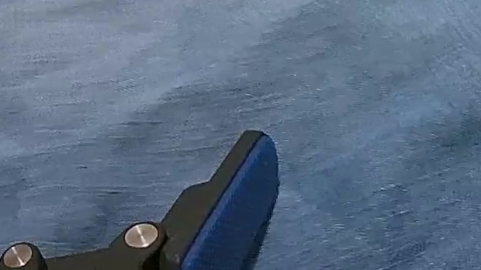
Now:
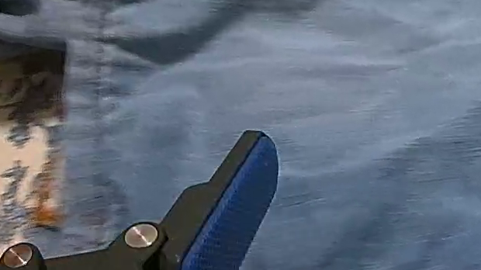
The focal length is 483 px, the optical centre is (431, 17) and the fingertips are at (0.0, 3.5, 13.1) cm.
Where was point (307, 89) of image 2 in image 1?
[71, 33]
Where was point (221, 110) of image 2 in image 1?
out of view
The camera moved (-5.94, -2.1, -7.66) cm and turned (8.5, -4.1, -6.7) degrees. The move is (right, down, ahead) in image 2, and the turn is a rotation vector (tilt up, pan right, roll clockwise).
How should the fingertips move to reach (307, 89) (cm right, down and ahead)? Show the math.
In image 1: (71, 33)
Lens distortion: too large to triangulate
Depth ≈ 20.8 cm
Right of the camera ≈ -5.5 cm
Down from the camera ≈ 3.2 cm
From the fingertips = (right, down, depth) - fingertips = (-5.5, 3.2, 20.8) - (0.0, 3.5, 13.1) = (-5.5, -0.3, 7.7) cm
Would the fingertips close on that exact spot? no
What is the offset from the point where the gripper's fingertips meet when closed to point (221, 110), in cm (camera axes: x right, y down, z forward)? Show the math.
In image 1: out of view, so can't triangulate
Depth ≈ 18.8 cm
Right of the camera ≈ -8.9 cm
Down from the camera ≈ 3.9 cm
From the fingertips = (right, down, depth) - fingertips = (-8.9, 3.9, 18.8) - (0.0, 3.5, 13.1) = (-8.9, 0.4, 5.7) cm
Would the fingertips close on that exact spot? no
